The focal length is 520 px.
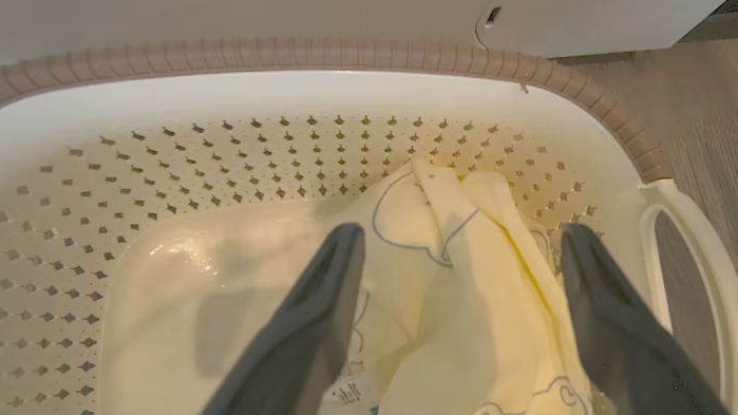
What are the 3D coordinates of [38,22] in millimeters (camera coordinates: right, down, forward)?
(-134, -76, 228)

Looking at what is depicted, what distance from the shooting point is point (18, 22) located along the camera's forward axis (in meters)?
0.227

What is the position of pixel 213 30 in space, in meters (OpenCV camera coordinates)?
(-0.070, -0.081, 0.247)

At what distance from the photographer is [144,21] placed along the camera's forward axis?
236mm

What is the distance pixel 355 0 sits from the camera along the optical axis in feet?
0.778

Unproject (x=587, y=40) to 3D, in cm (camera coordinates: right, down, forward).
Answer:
(13.8, -10.6, 30.5)

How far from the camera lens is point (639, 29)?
0.300 m

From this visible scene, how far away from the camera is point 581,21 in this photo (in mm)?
279

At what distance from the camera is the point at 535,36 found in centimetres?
29.0

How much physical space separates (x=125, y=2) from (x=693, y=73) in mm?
440

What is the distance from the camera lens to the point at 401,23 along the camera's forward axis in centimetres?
26.0

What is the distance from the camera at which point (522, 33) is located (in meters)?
0.285

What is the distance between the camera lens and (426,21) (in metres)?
0.260
